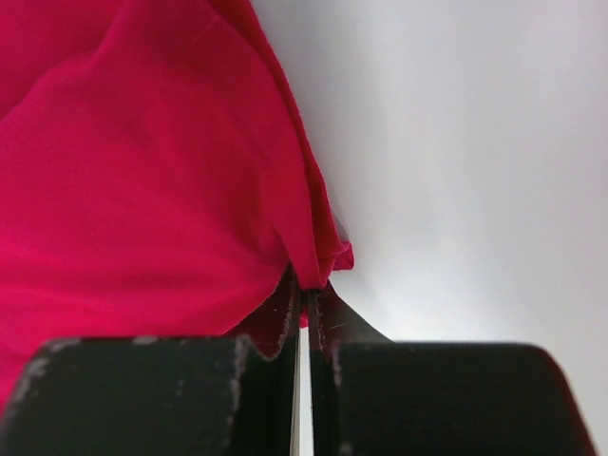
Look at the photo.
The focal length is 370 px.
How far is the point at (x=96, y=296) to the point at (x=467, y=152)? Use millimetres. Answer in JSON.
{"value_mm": 165}
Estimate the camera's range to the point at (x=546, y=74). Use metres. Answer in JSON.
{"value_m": 0.104}
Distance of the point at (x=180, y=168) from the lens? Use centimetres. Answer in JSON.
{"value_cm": 13.7}
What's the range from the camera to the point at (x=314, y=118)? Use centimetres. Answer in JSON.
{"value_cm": 11.8}
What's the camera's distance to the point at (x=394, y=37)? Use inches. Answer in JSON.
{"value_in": 4.1}
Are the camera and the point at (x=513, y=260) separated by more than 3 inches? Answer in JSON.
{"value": true}
